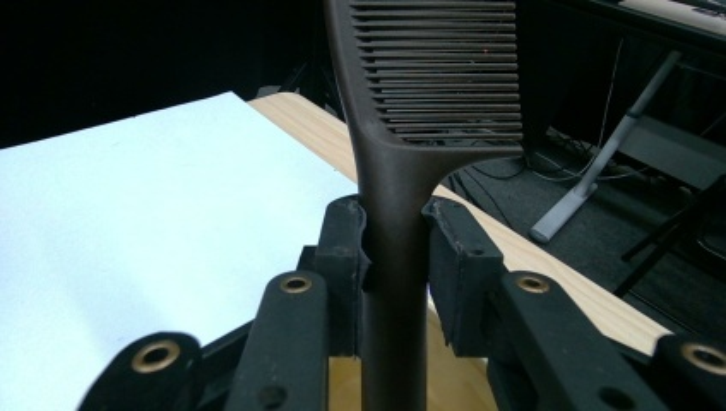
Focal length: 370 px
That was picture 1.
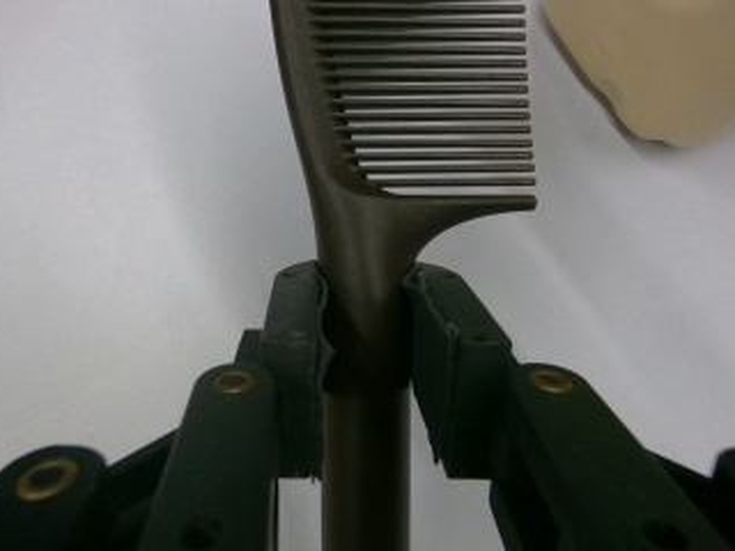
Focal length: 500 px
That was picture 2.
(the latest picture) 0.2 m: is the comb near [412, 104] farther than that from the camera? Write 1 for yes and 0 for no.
0
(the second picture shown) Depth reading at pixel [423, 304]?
Around 0.086 m.
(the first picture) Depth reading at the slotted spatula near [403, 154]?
Around 0.095 m.
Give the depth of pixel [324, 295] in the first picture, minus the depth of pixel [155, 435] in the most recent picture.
-0.082 m.
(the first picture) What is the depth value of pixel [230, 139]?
Around 0.405 m.
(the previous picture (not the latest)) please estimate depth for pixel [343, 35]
Around 0.097 m.
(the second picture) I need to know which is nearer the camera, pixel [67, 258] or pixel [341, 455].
Pixel [341, 455].
